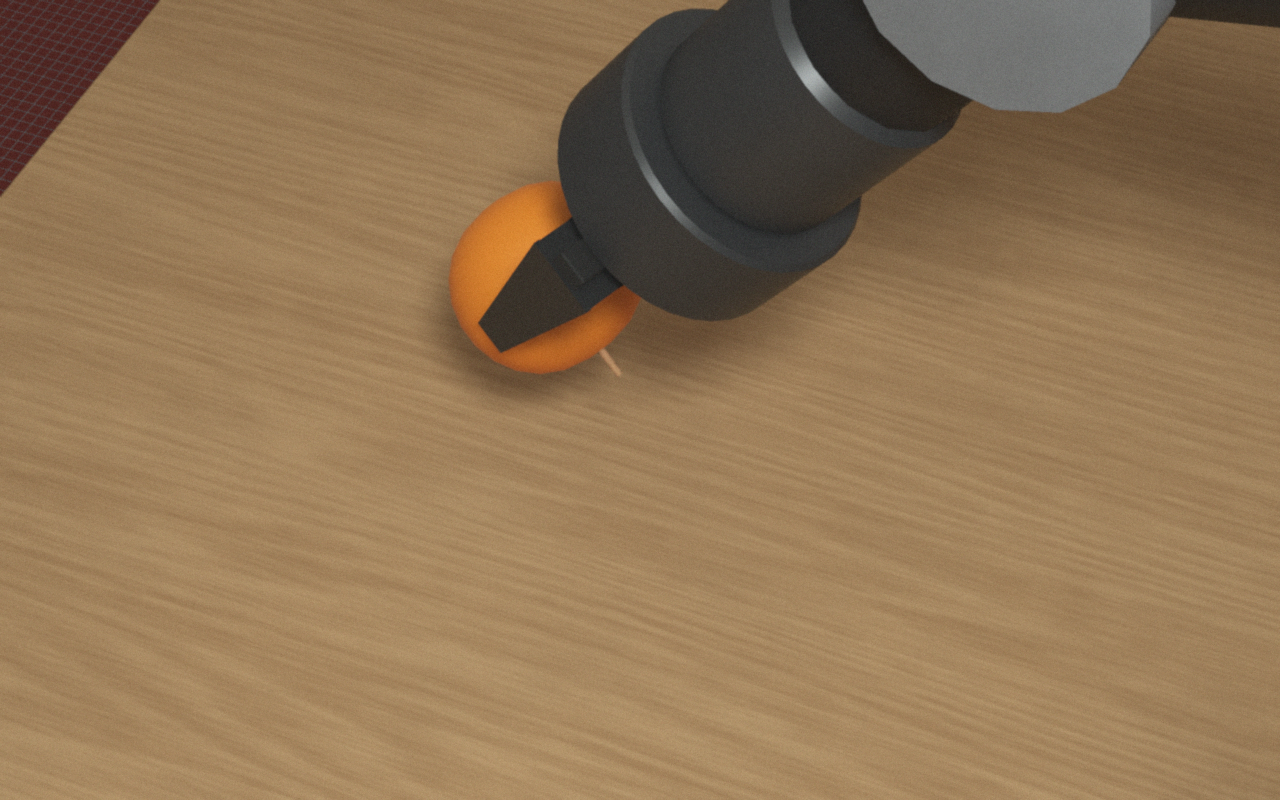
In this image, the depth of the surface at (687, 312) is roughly 21 in.
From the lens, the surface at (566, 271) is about 21 in away.
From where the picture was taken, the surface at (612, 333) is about 24 in away.
